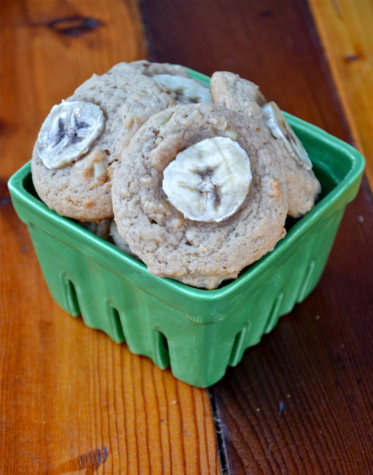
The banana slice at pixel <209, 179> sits 34.2 cm from the camera.
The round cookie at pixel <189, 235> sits 34.3 cm from the camera.
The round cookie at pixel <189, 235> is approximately 7.0 cm in width.
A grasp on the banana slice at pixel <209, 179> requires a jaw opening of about 3.3 cm.
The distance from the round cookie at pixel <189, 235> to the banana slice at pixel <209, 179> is 2.2 cm.
